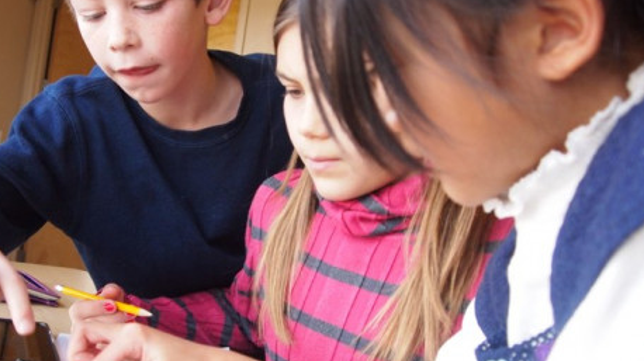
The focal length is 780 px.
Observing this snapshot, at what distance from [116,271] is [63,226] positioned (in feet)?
0.37

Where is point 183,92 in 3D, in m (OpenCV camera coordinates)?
(-0.22, -0.14, 1.24)

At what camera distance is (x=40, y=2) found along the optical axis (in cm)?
460

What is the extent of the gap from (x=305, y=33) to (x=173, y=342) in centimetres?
32

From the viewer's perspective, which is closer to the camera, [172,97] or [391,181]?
[391,181]

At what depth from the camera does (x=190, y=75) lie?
123cm

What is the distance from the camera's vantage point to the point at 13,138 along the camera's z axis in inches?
43.8

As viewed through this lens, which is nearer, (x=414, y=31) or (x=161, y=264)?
(x=414, y=31)

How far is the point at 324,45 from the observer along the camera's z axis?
19.4 inches

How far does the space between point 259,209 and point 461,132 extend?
27.9 inches

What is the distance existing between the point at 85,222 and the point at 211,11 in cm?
39

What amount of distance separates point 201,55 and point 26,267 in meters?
0.76

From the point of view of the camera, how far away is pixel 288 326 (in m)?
1.04

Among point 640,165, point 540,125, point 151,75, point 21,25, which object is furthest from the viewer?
point 21,25

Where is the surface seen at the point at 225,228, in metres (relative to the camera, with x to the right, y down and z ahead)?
(-0.16, 0.08, 1.25)

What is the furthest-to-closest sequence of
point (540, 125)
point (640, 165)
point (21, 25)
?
point (21, 25)
point (540, 125)
point (640, 165)

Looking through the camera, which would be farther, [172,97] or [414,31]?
[172,97]

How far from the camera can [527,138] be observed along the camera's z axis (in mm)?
484

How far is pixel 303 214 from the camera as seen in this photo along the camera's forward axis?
1.07 metres

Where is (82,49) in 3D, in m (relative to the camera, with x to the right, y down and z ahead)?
(-1.51, -0.83, 4.82)

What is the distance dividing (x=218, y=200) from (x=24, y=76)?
3.81 m

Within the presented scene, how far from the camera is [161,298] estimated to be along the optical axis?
1.14 meters

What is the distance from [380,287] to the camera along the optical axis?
99cm
